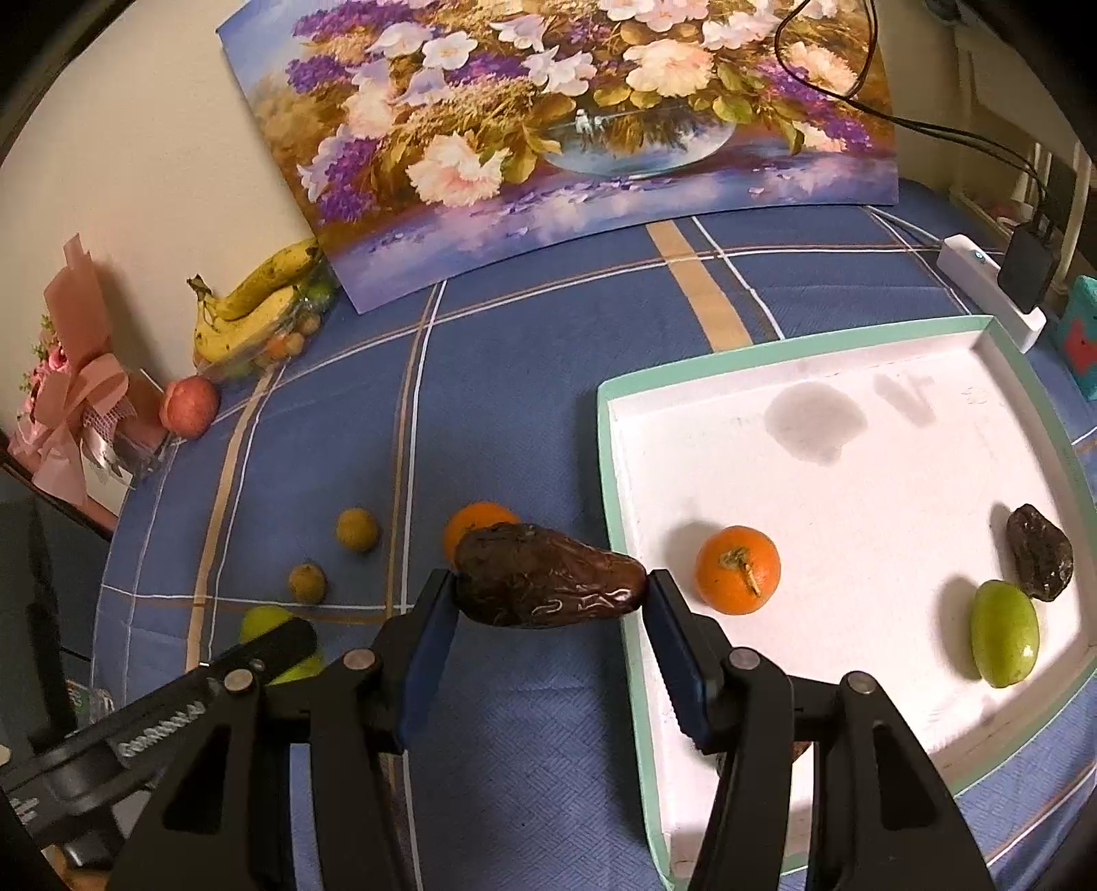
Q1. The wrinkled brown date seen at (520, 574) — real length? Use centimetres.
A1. 5.1

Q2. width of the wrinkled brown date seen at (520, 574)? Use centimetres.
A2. 2.7

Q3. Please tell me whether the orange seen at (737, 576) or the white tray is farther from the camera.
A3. white tray

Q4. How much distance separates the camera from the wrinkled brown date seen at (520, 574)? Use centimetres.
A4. 10.7

